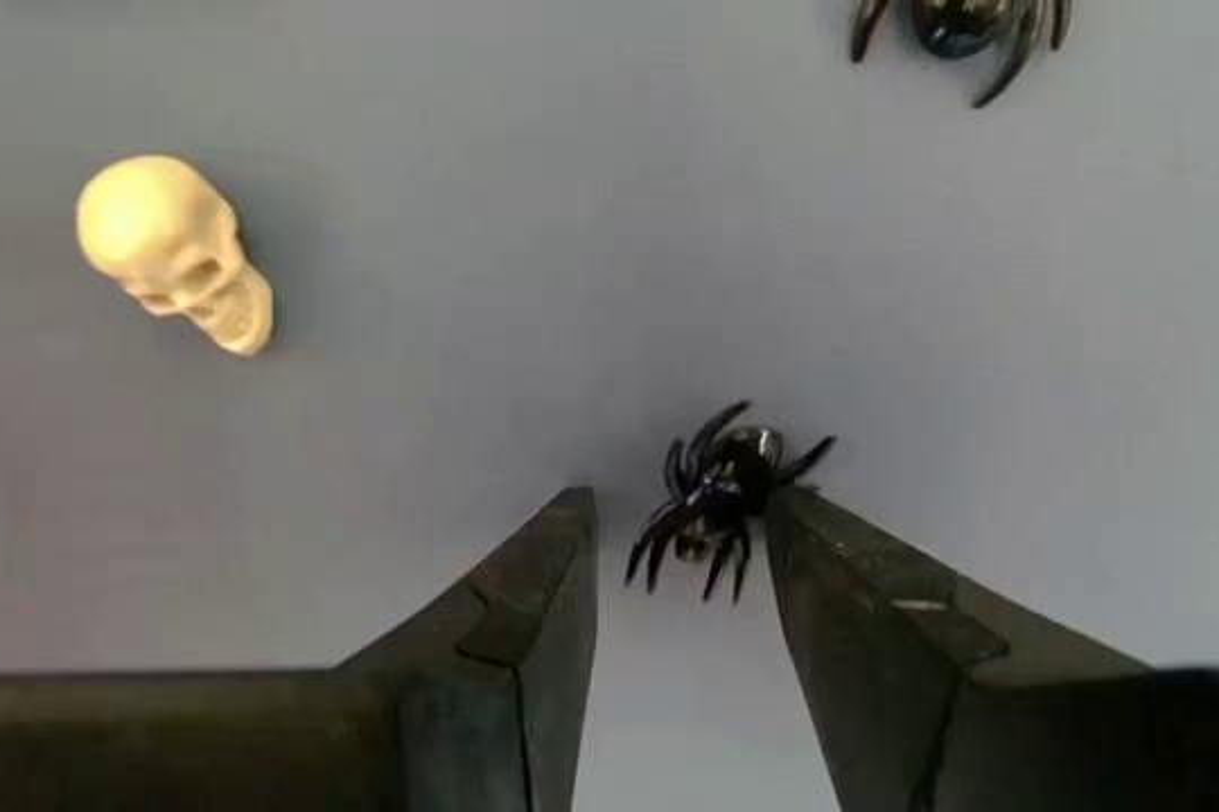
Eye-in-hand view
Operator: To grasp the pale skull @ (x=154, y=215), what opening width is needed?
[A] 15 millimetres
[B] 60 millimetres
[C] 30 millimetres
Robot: [A] 15 millimetres
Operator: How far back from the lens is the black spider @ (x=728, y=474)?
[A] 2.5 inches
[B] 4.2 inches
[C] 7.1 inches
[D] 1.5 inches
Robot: [B] 4.2 inches
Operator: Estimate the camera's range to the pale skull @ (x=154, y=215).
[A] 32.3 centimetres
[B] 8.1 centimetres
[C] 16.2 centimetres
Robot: [B] 8.1 centimetres
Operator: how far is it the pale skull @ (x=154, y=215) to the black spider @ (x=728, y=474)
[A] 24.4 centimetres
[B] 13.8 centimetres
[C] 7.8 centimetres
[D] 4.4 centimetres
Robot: [C] 7.8 centimetres
